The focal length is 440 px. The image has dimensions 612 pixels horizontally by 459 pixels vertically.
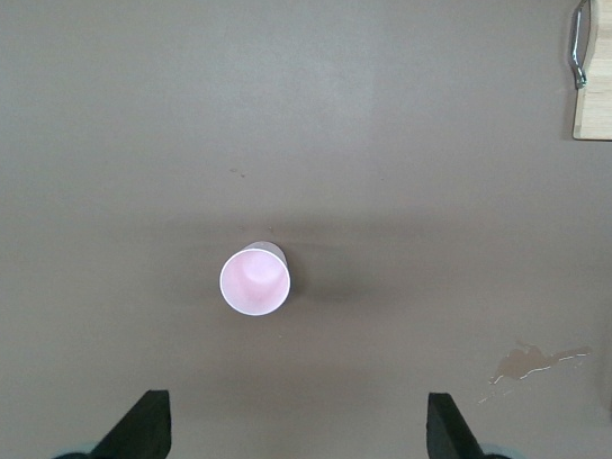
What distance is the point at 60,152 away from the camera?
0.530m

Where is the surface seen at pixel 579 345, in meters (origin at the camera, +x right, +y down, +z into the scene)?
(0.378, 0.161, 0.575)

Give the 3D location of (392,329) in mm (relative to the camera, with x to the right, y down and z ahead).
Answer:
(115, 133, 573)

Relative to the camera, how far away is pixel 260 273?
21.85 inches

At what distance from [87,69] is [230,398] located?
44.8 cm

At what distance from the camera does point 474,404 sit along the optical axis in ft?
1.955

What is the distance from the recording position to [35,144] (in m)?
0.528

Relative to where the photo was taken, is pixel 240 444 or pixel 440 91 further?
pixel 240 444

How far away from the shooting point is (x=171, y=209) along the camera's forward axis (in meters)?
0.543

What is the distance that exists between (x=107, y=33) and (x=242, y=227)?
26.5 centimetres

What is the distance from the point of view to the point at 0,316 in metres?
0.575

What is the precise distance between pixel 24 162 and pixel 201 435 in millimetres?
421

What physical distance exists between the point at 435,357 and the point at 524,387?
0.139m

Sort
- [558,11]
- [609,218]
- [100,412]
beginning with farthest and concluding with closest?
[100,412] > [609,218] > [558,11]

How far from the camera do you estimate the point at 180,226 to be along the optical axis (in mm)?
547

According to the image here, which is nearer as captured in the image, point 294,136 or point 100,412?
point 294,136

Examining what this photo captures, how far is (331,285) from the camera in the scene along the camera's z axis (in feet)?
1.843

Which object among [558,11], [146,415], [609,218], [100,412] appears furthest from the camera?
[100,412]

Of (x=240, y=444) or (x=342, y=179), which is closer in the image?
(x=342, y=179)

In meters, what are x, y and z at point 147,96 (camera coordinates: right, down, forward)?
(-0.182, -0.154, 0.515)

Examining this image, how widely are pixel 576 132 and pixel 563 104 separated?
38 millimetres

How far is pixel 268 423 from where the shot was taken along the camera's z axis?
60.5 centimetres

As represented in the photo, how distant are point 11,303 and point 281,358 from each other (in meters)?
0.352
